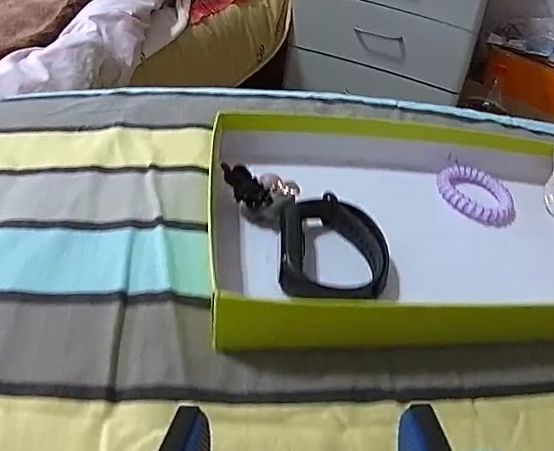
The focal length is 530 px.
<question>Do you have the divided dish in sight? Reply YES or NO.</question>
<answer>NO</answer>
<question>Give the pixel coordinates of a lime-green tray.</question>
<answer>(446, 310)</answer>
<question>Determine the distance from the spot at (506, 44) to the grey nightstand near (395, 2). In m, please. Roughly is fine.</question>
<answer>The distance is about 0.42 m.</answer>
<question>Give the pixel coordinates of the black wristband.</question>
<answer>(335, 259)</answer>
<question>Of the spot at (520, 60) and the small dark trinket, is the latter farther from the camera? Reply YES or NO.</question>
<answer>NO</answer>
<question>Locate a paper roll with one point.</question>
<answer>This photo doesn't show any paper roll.</answer>
